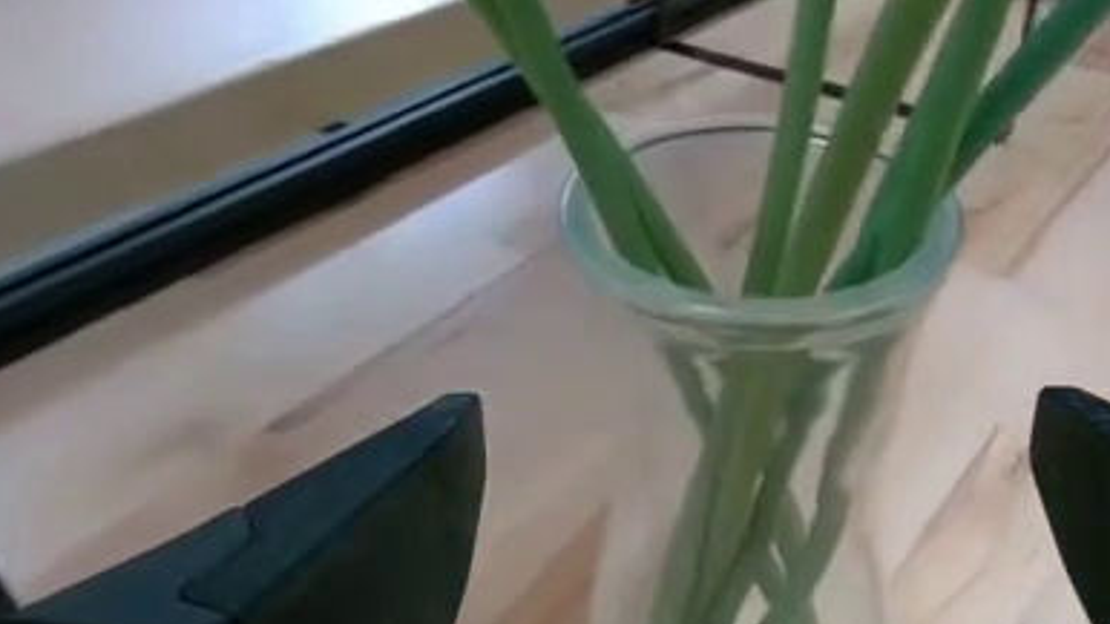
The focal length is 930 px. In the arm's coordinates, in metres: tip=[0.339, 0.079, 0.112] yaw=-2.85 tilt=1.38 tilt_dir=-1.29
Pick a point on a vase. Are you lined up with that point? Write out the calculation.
Vase: pixel (746, 461)
Going straight down, the gripper lands at: (767, 432)
Error right in the picture ≈ -0.002 m
Error up in the picture ≈ 0.003 m
Picture right, in the arm's axes = (cos(yaw), sin(yaw)) = (cos(-2.85), sin(-2.85)) = (-0.958, -0.287)
Picture up, in the arm's axes = (-sin(yaw), cos(yaw)) = (0.287, -0.958)
Move = error right × picture right + error up × picture up = -0.002 × (-0.958, -0.287) + 0.003 × (0.287, -0.958) = (0.003, -0.002) m
Target = tip + move = (0.339, 0.079) + (0.003, -0.002) = (0.342, 0.077) m
Length of the move = √(0.003² + (-0.002)²) = 0.004 m
Lined up (within 0.02 m)? 0.004 < 0.02, so yes
